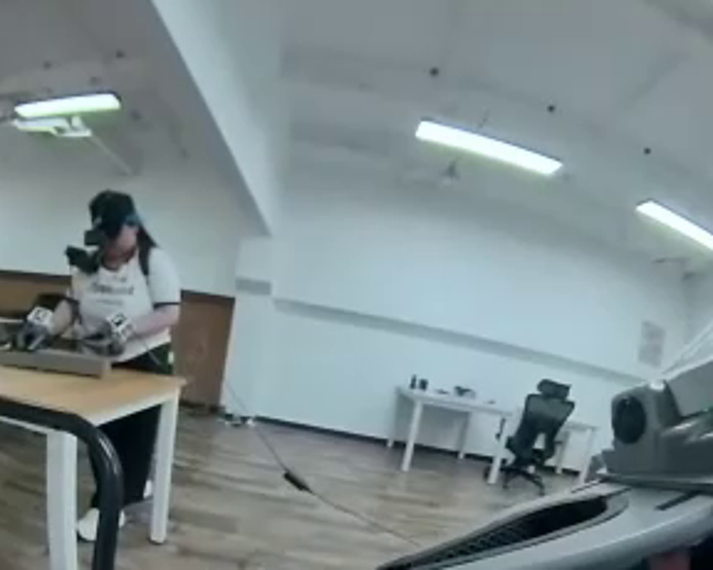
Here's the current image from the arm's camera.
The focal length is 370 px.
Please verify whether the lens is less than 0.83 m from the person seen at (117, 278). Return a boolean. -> false
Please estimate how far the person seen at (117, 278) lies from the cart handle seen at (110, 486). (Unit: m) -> 1.31 m
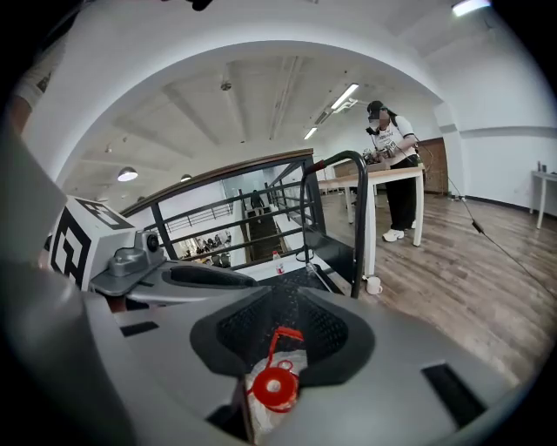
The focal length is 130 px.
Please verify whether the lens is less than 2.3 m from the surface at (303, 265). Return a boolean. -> true
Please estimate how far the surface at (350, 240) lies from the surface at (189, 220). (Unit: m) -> 7.55 m
